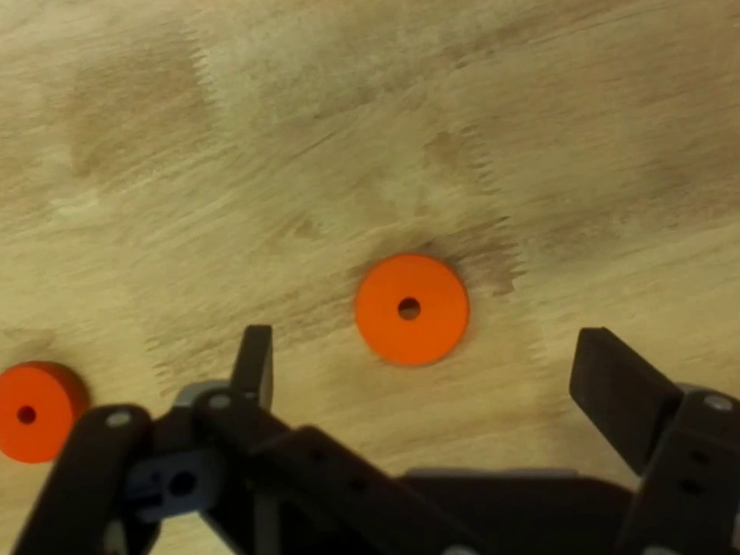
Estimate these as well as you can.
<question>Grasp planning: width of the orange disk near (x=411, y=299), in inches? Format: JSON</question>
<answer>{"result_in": 1.4}</answer>
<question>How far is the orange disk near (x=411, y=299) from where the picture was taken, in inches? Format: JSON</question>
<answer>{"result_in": 7.4}</answer>
